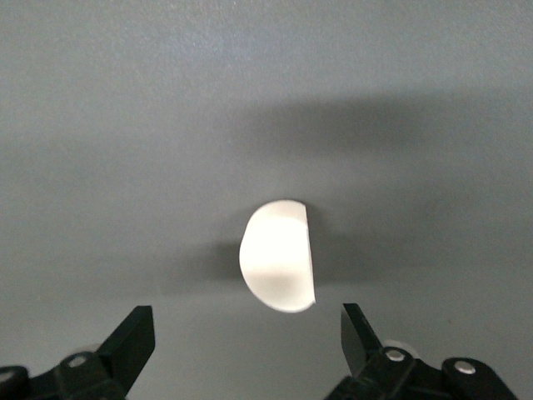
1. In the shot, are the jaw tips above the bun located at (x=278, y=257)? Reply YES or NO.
NO
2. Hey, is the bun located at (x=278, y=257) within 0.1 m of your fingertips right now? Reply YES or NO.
YES
